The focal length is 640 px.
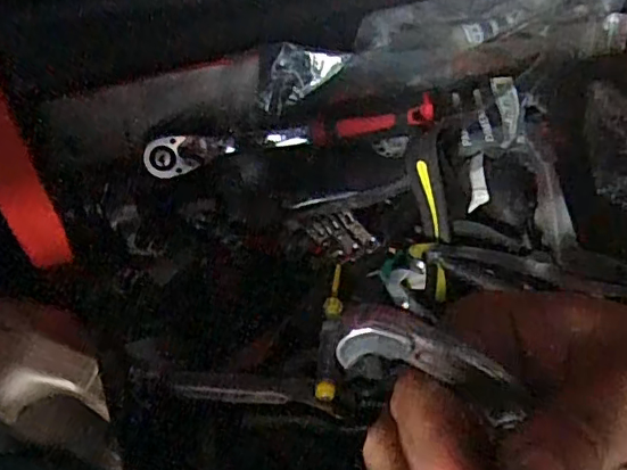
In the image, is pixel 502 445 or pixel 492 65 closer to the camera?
pixel 502 445

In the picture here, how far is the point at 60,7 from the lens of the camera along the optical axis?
46.5cm

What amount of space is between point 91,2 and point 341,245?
271mm

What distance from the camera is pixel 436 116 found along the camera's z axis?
58.5 centimetres

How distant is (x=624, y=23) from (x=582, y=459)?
556 mm

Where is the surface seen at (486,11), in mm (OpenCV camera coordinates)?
(167, -216, 620)

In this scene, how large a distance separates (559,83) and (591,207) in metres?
0.118

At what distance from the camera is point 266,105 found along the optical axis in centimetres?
56.9

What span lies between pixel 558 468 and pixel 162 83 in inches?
17.70

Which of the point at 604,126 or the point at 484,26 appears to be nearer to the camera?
the point at 604,126

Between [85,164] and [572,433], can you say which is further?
[85,164]

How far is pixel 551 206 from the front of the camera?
0.526 meters

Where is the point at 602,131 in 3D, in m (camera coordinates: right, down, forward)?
(0.241, -0.086, 0.537)

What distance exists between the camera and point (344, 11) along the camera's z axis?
1.701ft

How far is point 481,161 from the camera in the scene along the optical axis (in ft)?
1.779

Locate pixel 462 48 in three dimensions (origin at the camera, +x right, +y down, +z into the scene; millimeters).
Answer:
(137, -172, 590)

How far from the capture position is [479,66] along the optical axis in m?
0.602

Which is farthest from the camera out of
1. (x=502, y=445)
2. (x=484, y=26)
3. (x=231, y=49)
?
(x=484, y=26)

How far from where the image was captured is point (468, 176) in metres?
0.540

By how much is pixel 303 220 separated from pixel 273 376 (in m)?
0.137

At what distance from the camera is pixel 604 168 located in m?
0.522

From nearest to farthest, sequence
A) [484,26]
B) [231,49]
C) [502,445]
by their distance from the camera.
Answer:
[502,445] → [231,49] → [484,26]
